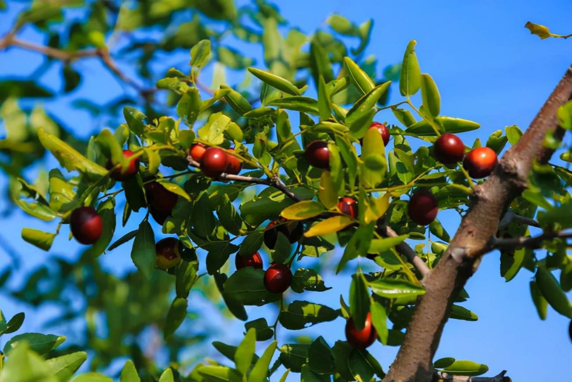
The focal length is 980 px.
- How far from the camera would you say the green leaf at (69, 156) is in inches? No need to be exact.
- 22 inches.
- How far from the camera would you say the dark red fruit at (285, 229) is in inches? No need to be exact.
- 26 inches.
- How far from the camera would you say the green elongated leaf at (445, 123) is in inches? No need to be exact.
- 25 inches.
- How far from the camera would you say the twig at (251, 179) is in inches? No need to be exact.
- 24 inches.
